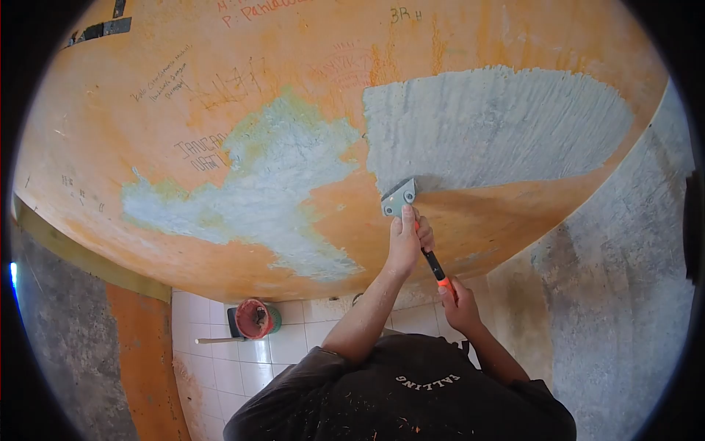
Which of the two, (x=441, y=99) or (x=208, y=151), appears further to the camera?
(x=208, y=151)

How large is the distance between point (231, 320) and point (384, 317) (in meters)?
1.613

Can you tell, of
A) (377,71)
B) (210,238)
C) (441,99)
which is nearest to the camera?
(377,71)

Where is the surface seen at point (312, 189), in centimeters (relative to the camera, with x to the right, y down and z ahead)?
(-7.5, -6.7, 38.1)

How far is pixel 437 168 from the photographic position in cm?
36.3

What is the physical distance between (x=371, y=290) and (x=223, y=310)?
1.723 meters

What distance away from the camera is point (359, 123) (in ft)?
0.863

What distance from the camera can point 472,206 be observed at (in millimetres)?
506

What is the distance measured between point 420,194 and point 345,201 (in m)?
0.148

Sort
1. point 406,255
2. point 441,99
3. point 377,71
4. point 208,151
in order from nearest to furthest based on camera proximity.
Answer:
1. point 377,71
2. point 441,99
3. point 208,151
4. point 406,255

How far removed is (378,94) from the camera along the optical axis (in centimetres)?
22.5

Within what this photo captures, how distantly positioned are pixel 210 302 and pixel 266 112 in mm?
2015

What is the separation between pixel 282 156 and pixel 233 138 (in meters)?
0.077

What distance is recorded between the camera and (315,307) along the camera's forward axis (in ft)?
4.995

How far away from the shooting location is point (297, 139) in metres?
0.276

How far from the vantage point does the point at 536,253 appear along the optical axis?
2.936 ft

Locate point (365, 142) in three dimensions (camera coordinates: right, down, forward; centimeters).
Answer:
(1.3, -11.7, 29.6)

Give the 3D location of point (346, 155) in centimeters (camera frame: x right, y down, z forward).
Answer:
(-1.4, -10.5, 31.5)

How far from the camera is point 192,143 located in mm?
239

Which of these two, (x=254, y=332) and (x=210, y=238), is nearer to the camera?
(x=210, y=238)

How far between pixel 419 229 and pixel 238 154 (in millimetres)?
325

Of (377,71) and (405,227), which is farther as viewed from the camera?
(405,227)

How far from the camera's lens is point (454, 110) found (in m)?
0.247
